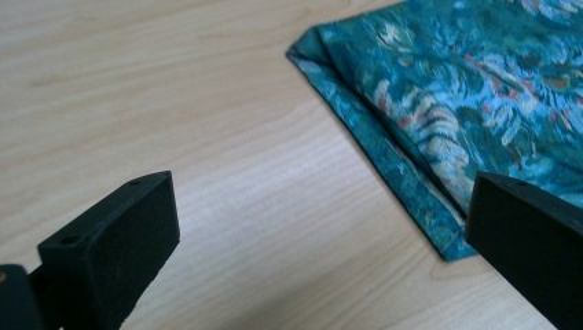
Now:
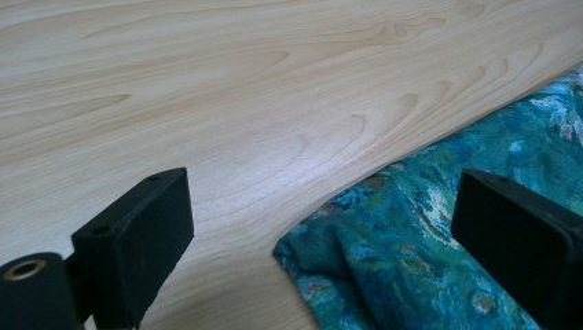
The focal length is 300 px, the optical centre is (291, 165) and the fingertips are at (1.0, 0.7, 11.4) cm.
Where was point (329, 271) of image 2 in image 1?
[316, 58]
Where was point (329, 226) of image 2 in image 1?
[314, 27]
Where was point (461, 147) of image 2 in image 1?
[412, 3]
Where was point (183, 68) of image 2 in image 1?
out of view
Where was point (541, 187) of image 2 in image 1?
[479, 30]
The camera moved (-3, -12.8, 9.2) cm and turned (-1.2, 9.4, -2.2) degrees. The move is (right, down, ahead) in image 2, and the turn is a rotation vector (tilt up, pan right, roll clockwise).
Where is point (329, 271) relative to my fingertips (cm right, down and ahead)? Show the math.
Same point in image 1: (316, 58)
Lens distortion: small
With the camera's turn undone = (316, 58) rotated by (1.2, -9.4, 2.2) degrees = (271, 51)
Parallax in y = 51 − 271 = -220 px
Pixels from centre = 51 − 165 = -114 px
Depth = (focal length × move down − pixels from centre × move ahead) ÷ parallax = (300 × (-12.8) − (-114) × 9.2) ÷ (-220) = (-3840 − (-1048.8)) ÷ (-220) = -2791.2 ÷ (-220) = 12.7 cm
Right of the camera = (x − centre x) × depth ÷ focal length = (329 − 291) × 12.7 ÷ 300 = 1.6 cm
Down from the camera = (y − centre y) × depth ÷ focal length = (271 − 165) × 12.7 ÷ 300 = 4.5 cm
Offset = (right, down, depth) − fingertips = (1.6, 4.5, 12.7) − (1.0, 0.7, 11.4) = (0.6, 3.8, 1.3) cm
Between the fingers? no
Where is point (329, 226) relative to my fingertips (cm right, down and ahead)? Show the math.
Same point in image 1: (314, 27)
Lens distortion: small
With the camera's turn undone = (314, 27) rotated by (1.2, -9.4, 2.2) degrees = (270, 19)
Parallax in y = 19 − 226 = -207 px
Pixels from centre = 19 − 165 = -146 px
Depth = (focal length × move down − pixels from centre × move ahead) ÷ parallax = (300 × (-12.8) − (-146) × 9.2) ÷ (-207) = (-3840 − (-1343.2)) ÷ (-207) = -2496.8 ÷ (-207) = 12.1 cm
Right of the camera = (x − centre x) × depth ÷ focal length = (329 − 291) × 12.1 ÷ 300 = 1.5 cm
Down from the camera = (y − centre y) × depth ÷ focal length = (226 − 165) × 12.1 ÷ 300 = 2.5 cm
Offset = (right, down, depth) − fingertips = (1.5, 2.5, 12.1) − (1.0, 0.7, 11.4) = (0.5, 1.8, 0.7) cm
Between the fingers? no
